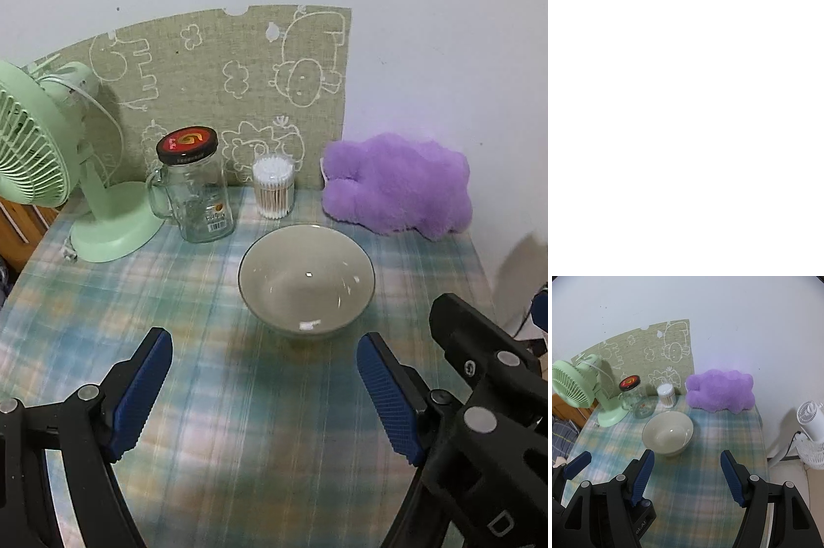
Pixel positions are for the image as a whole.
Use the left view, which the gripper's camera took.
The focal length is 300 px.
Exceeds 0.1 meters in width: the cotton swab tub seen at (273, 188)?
nope
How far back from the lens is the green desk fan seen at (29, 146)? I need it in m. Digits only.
0.207
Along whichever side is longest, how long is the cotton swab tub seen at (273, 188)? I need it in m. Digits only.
0.092
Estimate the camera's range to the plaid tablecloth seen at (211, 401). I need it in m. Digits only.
0.264
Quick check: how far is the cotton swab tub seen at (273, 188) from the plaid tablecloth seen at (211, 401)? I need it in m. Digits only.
0.263
